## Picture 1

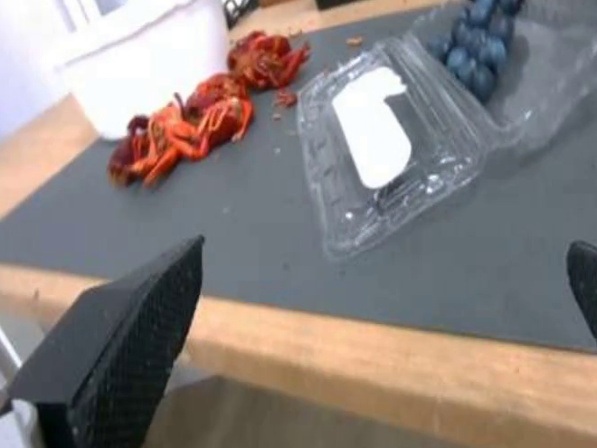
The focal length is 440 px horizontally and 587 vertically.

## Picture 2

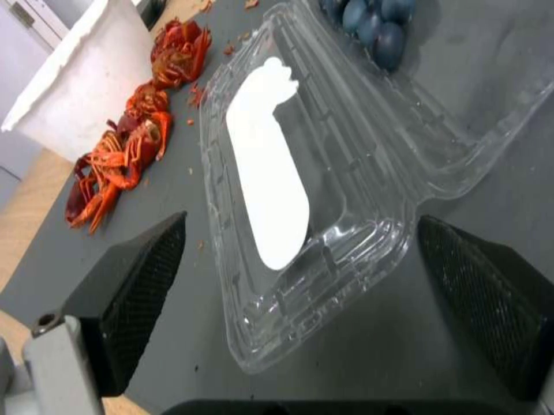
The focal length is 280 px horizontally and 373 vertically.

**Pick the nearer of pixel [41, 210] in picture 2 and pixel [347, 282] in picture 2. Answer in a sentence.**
Pixel [347, 282] in picture 2 sits closer.

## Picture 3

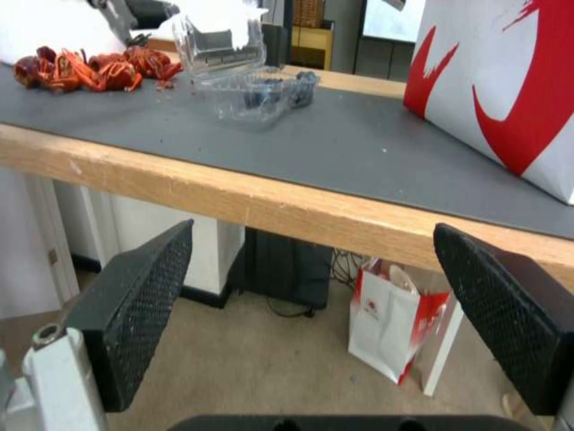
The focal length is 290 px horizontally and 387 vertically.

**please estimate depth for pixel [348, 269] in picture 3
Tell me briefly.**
About 1.482m from the camera.

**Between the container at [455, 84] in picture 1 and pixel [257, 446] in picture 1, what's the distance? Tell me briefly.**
Roughly 1.112m.

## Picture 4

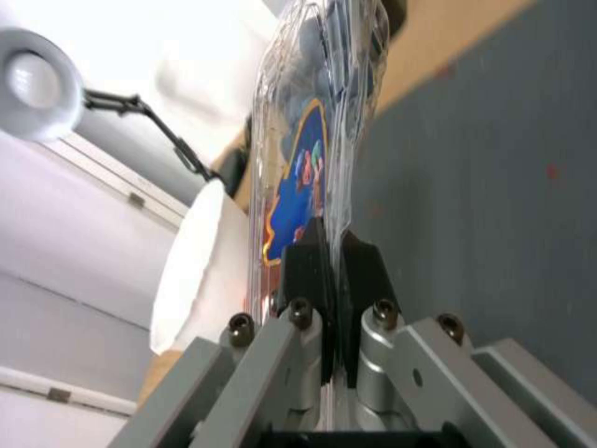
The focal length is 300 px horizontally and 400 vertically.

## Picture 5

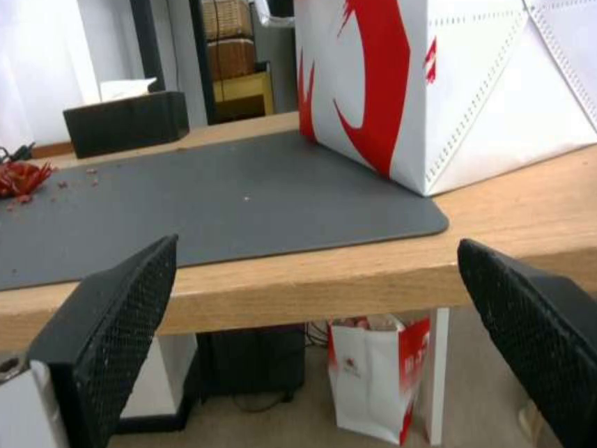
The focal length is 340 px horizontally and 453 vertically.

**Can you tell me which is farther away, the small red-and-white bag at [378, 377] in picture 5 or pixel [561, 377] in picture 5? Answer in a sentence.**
It would be the small red-and-white bag at [378, 377] in picture 5.

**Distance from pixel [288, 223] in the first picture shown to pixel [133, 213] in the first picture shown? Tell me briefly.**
Straight line: 0.173m.

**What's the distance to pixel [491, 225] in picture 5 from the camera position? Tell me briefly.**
Looks like 0.224m.

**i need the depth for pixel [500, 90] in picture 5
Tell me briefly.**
About 0.276m.

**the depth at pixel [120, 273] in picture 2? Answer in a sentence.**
I'd say 0.081m.

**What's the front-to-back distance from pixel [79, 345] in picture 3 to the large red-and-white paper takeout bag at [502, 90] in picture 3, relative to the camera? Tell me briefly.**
Around 0.239m deeper.

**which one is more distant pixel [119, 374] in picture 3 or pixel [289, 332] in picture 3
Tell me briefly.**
Looks like pixel [289, 332] in picture 3.

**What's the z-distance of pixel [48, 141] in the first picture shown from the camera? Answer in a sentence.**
The camera is 0.711m from pixel [48, 141] in the first picture shown.

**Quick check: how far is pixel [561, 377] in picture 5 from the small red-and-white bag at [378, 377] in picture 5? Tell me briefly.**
~0.951m

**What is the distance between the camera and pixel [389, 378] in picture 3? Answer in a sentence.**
I'd say 1.052m.

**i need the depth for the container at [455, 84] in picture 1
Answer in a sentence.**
It's 0.298m away.

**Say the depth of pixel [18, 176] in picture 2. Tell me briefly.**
Roughly 0.966m.

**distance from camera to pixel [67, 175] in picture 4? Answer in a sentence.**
The camera is 0.828m from pixel [67, 175] in picture 4.

